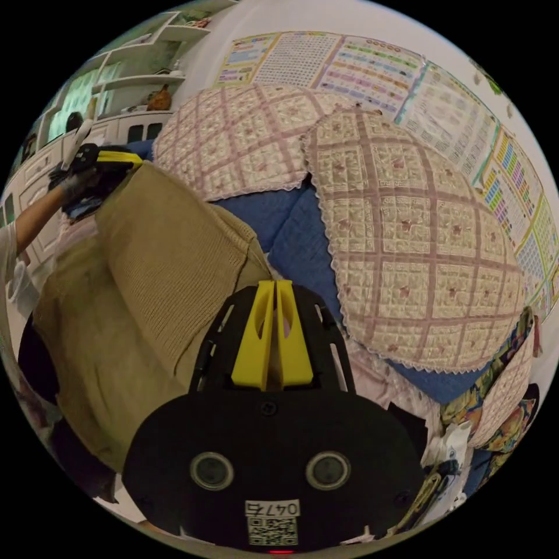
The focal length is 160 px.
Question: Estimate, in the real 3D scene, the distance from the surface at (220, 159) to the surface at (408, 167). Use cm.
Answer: 74.5

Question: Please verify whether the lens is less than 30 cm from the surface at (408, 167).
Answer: no

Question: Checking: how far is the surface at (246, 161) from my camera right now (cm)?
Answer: 55.7

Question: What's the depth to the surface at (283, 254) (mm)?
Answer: 648

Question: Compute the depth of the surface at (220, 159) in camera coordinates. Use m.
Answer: 0.580

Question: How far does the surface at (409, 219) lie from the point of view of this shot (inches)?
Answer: 15.5

